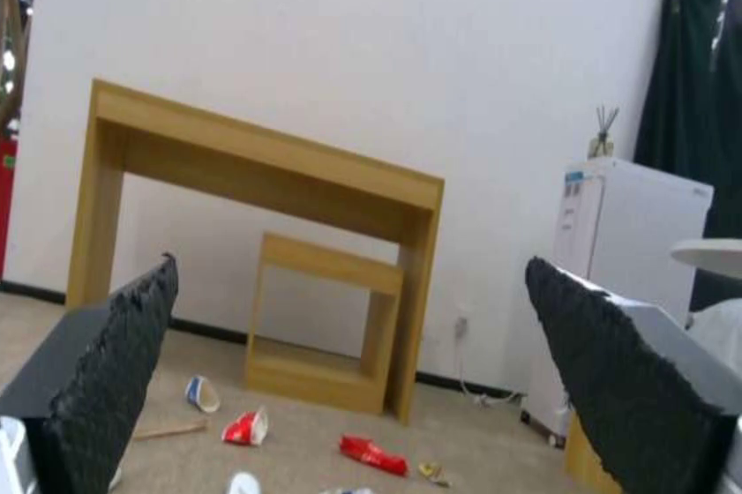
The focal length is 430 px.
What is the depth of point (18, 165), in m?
2.03
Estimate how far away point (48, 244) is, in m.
2.06
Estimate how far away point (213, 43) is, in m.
2.12
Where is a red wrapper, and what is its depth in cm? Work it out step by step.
Location: (355, 447)
Edges: (341, 441), (407, 467)
Size in pixels = √((407 - 341)² + (467 - 441)²) = 71 px
True size ≈ 21.0 cm
Depth = focal length · true size / size in pixels = 430 · 21.0 / 71 = 127.2 cm
